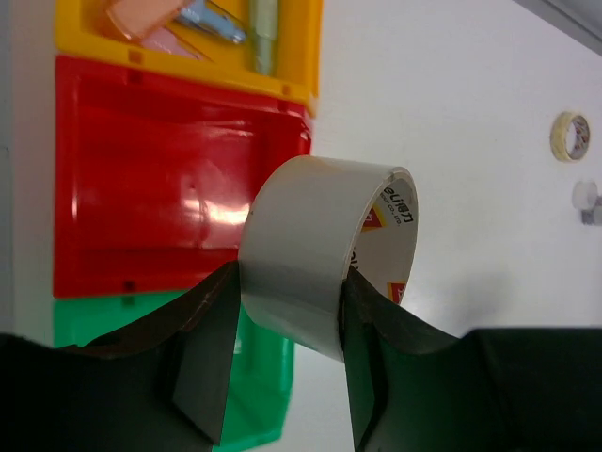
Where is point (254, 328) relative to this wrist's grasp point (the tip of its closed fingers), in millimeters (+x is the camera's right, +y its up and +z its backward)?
(-38, -71, -182)

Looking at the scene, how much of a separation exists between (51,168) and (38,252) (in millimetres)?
58

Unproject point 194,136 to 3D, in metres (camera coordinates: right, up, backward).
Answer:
(-0.085, 0.073, -0.283)

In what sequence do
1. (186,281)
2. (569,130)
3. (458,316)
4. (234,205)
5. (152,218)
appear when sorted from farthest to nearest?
(569,130) > (458,316) > (234,205) > (152,218) > (186,281)

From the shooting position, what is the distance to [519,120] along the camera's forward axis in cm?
52.2

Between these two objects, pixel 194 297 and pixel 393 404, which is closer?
pixel 393 404

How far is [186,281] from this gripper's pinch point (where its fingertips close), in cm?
9.4

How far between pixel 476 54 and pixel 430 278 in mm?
285

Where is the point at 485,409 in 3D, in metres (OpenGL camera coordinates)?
(0.019, -0.018, -0.038)

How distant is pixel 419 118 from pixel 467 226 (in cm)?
16.8

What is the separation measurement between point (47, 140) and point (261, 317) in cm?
20.2

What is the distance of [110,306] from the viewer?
20.2 cm

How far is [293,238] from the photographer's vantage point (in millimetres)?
131

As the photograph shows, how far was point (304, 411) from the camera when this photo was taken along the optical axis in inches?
15.23

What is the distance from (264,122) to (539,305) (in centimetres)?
60.4

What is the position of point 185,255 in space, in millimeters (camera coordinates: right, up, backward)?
(-87, -18, -271)

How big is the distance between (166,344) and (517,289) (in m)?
0.639

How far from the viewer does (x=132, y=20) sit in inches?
8.98

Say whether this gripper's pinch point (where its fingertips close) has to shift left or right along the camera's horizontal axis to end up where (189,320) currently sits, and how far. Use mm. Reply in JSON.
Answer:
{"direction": "left", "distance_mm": 22}

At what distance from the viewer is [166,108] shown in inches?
9.10

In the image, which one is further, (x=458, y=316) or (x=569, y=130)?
(x=569, y=130)

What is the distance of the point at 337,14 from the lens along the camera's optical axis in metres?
0.340

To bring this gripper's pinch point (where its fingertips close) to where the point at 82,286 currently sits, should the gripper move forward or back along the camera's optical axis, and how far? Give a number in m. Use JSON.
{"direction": "forward", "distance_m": 0.040}

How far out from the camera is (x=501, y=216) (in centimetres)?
53.2

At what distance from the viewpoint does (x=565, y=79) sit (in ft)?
1.880

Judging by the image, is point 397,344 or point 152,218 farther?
point 152,218

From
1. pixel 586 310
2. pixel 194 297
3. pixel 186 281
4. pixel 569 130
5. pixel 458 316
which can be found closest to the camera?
pixel 194 297
